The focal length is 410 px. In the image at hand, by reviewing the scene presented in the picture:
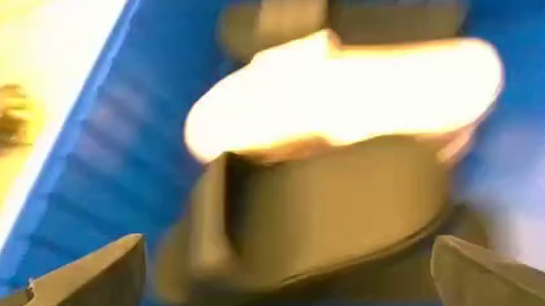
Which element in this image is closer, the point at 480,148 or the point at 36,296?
the point at 36,296

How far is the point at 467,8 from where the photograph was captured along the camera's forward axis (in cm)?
40.3

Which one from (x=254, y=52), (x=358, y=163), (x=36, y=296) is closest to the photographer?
(x=36, y=296)

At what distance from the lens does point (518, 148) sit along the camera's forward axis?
33.2cm

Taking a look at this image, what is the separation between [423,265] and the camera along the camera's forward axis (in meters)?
0.261

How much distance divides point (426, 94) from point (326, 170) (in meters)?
0.103

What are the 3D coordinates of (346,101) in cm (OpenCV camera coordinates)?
(5.8, -4.0, 33.4)

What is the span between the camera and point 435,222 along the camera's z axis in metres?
0.247

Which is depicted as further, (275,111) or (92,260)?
(275,111)

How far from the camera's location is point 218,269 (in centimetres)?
27.3

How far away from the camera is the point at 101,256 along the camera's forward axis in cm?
8.6

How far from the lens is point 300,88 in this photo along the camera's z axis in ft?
1.158

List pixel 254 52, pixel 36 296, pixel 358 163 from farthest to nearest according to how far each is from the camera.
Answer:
pixel 254 52 > pixel 358 163 > pixel 36 296

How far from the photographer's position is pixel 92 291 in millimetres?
74

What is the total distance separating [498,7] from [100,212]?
1.287ft

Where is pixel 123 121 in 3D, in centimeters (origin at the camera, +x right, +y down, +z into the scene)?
(-12.4, -2.6, 34.0)

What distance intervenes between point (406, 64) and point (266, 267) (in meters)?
0.198

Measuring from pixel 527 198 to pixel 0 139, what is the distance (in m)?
2.773

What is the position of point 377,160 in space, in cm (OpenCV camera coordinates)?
(6.9, 0.5, 27.9)

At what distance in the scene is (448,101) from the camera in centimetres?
31.9

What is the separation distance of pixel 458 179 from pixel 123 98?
0.282m

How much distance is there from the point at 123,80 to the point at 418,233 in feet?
0.841
